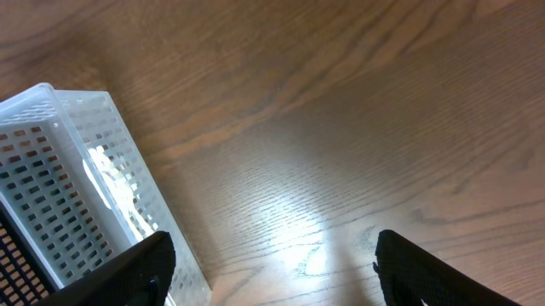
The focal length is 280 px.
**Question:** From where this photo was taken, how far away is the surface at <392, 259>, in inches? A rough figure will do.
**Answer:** 3 in

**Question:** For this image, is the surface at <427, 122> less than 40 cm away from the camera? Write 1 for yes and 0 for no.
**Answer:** 1

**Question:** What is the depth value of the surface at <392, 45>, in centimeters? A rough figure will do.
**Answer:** 29 cm

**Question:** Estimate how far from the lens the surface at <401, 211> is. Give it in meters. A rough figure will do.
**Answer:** 0.34 m

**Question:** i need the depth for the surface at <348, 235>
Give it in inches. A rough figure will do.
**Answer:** 14 in

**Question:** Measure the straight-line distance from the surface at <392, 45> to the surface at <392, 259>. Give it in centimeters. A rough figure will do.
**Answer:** 27 cm

